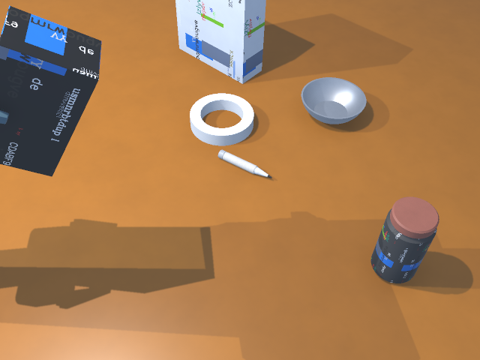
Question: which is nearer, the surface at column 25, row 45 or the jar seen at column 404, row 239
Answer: surface at column 25, row 45

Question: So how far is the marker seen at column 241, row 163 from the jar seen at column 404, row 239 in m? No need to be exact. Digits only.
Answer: 0.30

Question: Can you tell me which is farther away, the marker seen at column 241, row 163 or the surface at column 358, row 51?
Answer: surface at column 358, row 51

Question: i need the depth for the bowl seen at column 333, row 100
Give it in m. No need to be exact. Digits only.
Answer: 0.97

